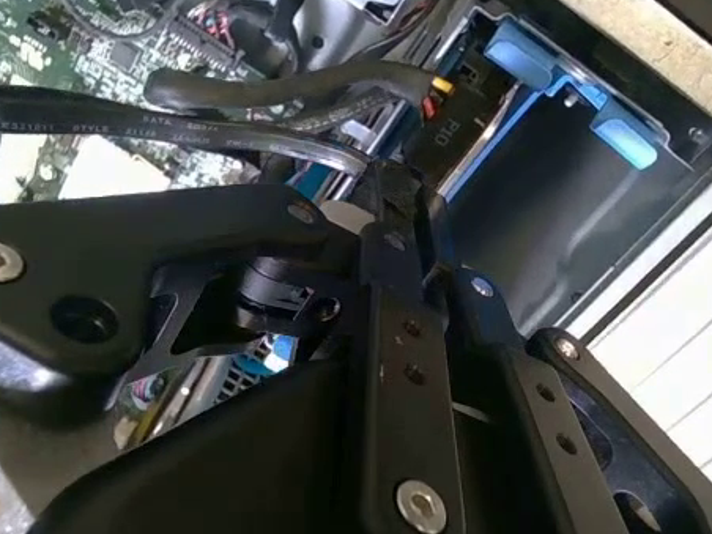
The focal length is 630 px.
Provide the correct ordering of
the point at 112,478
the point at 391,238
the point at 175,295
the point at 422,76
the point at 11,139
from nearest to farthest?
the point at 112,478 → the point at 175,295 → the point at 391,238 → the point at 422,76 → the point at 11,139

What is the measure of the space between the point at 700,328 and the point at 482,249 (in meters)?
0.180

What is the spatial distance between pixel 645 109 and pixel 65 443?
13.8 cm

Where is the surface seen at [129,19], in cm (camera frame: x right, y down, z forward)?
(-10.3, -11.3, 28.0)

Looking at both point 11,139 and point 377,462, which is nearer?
point 377,462

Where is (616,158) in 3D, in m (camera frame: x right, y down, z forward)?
(0.084, -0.035, 0.196)

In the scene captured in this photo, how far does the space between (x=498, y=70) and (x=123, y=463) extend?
0.118 metres

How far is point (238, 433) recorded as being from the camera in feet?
0.241

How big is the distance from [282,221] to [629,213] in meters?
0.112

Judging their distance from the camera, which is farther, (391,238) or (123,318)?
(391,238)

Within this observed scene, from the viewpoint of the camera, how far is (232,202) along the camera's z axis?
10.2 cm

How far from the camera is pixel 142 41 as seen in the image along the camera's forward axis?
28.5 cm

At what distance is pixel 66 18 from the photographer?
11.15 inches

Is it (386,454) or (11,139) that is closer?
(386,454)

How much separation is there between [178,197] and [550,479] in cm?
6.6

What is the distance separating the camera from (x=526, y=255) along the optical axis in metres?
0.213

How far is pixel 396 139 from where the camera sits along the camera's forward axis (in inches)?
6.50

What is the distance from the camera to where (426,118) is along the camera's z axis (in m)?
0.149

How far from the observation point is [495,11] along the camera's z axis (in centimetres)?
13.9

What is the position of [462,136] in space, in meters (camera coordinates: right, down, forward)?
(0.026, -0.032, 0.149)

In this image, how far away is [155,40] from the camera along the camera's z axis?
28.3 centimetres

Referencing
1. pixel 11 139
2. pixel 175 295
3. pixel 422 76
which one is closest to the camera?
pixel 175 295
